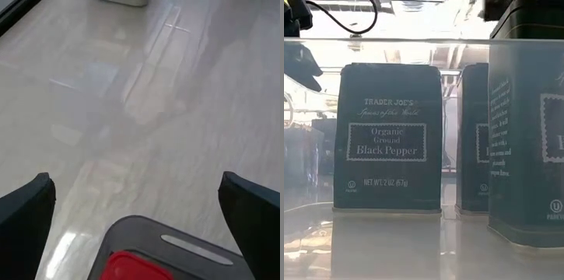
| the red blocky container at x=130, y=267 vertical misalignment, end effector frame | 91 millimeters down |
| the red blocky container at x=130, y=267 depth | 182 millimeters |
